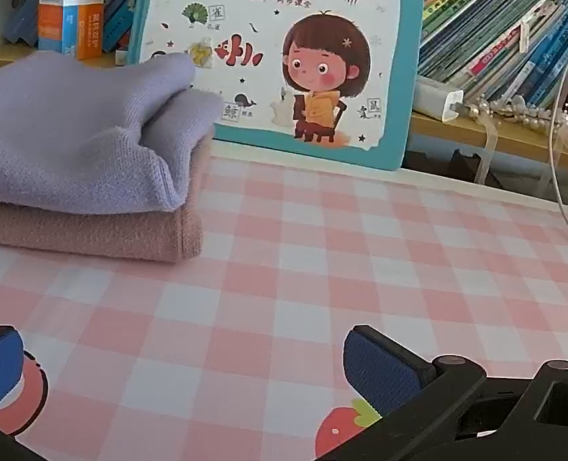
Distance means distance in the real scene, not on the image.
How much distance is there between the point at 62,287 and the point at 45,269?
1.8 centimetres

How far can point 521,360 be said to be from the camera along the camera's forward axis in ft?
0.732

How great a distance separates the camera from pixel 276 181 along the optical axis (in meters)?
0.354

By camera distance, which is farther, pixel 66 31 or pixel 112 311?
pixel 66 31

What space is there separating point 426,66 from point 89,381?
1.361 feet

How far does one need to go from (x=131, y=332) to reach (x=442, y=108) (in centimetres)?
32.5

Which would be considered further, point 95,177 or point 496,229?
point 496,229

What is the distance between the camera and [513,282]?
285 millimetres

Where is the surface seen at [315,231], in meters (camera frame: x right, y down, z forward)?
(0.019, 0.001, 0.301)

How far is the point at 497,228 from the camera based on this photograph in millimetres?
347

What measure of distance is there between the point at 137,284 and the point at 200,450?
0.321 feet

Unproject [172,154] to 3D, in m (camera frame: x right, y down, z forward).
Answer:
(-0.049, -0.034, 0.219)

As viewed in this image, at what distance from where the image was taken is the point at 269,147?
40.5 centimetres

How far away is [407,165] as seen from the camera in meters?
0.445

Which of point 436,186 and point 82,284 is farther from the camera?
point 436,186

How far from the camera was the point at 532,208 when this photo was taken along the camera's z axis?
39.1 centimetres

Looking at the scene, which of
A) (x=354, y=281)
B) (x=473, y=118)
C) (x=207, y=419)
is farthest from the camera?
(x=473, y=118)

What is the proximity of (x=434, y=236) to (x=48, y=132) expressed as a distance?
0.242 metres

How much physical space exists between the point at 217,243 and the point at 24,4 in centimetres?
39.6

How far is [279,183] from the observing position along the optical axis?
1.153 feet

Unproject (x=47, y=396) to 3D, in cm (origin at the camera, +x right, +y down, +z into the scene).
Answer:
(-8.4, 6.2, 16.2)

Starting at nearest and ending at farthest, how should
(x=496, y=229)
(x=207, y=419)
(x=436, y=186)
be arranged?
(x=207, y=419) < (x=496, y=229) < (x=436, y=186)

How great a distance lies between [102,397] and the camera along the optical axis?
0.553ft
